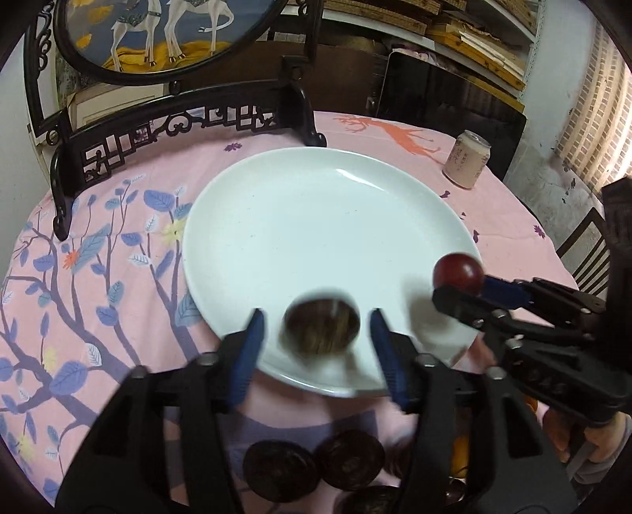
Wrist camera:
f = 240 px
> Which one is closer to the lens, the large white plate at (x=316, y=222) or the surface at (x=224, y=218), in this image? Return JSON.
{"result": "surface at (x=224, y=218)"}
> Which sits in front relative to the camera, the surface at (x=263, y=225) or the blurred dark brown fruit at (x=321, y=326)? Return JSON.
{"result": "blurred dark brown fruit at (x=321, y=326)"}
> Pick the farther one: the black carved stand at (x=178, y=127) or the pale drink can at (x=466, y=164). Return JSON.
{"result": "pale drink can"}
